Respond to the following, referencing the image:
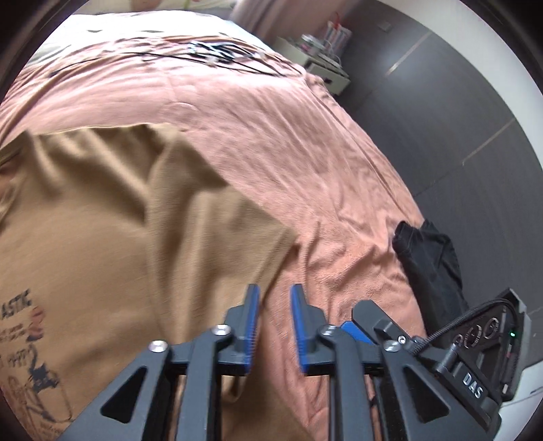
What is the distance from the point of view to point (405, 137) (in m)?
1.00

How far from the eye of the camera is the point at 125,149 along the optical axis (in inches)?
6.51

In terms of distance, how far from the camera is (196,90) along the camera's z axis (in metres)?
0.24

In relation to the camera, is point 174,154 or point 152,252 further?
point 174,154

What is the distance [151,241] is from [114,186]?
7.2cm

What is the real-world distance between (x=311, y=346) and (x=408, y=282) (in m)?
0.32

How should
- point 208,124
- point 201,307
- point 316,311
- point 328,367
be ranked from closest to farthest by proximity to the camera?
point 328,367 → point 316,311 → point 201,307 → point 208,124

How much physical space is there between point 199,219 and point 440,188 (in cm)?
135.0

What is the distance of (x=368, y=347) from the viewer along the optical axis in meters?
0.07

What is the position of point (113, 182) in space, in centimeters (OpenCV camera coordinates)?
(-15.2, -5.0, 15.2)

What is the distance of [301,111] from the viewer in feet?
1.01

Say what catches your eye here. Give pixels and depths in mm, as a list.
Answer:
- white nightstand (317, 60): 877 mm
- salmon bedspread (271, 135): 270 mm
- black garment (431, 265): 323 mm
- tan T-shirt (118, 221): 146 mm

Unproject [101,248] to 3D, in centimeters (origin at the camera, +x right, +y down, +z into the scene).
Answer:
(-14.3, 1.1, 13.0)

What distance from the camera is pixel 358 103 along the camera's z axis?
112.4cm

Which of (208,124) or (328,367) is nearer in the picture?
(328,367)

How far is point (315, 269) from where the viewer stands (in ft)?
0.72

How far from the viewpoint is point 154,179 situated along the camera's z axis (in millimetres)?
172
